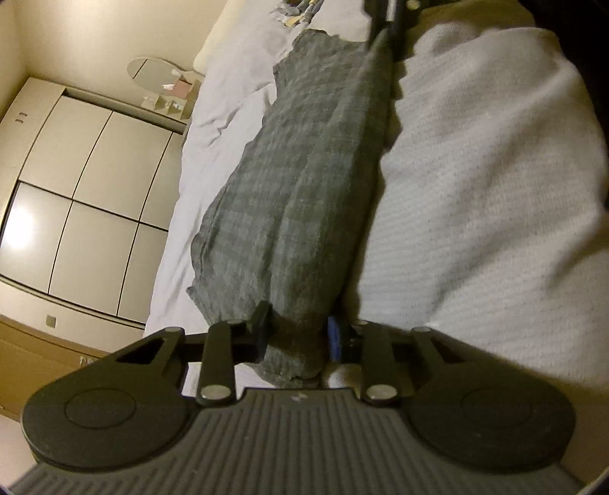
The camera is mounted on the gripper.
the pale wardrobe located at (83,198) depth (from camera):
1658 millimeters.
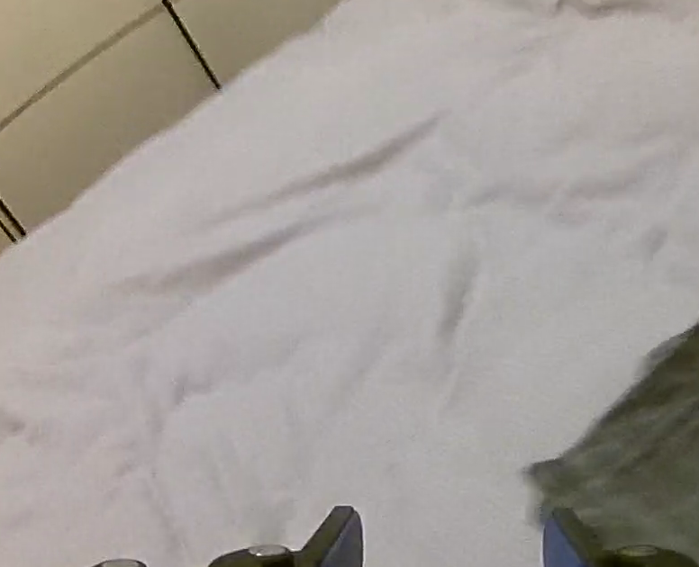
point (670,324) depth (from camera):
287 millimeters.
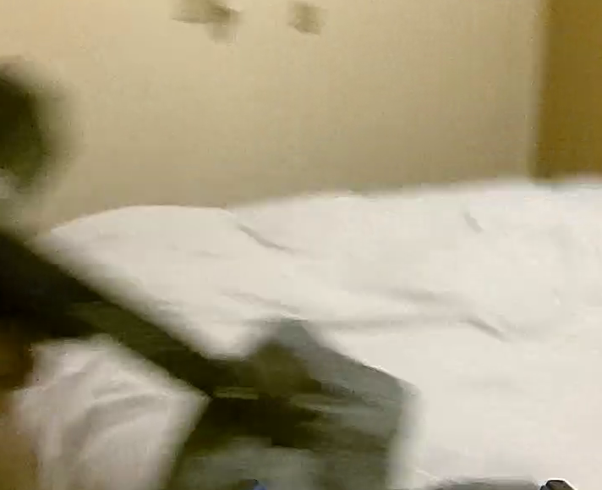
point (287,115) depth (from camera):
2221 millimeters.
